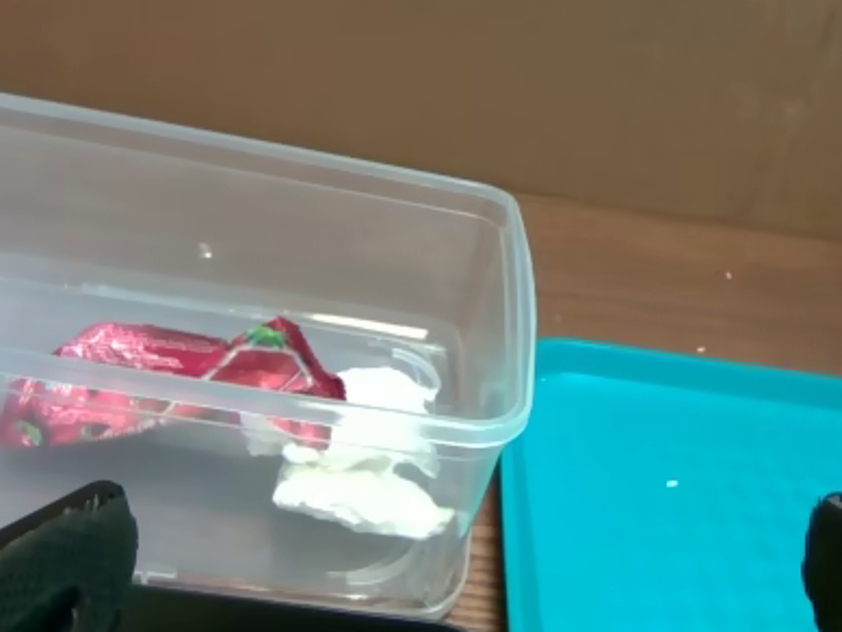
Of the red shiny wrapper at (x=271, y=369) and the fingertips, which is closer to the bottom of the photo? The fingertips are nearer the bottom of the photo than the red shiny wrapper at (x=271, y=369).
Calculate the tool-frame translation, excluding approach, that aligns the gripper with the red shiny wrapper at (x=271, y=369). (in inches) You'd move 3.1 in left and 3.2 in down.
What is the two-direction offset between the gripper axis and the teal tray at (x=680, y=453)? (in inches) Move 4.3 in right and 6.9 in down.
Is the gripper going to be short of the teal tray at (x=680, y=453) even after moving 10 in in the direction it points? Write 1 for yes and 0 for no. 0
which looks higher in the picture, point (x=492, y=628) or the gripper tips In the picture, the gripper tips appear higher than point (x=492, y=628).
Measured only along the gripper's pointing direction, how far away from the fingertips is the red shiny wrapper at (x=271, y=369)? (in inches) About 6.2 in, forward only.
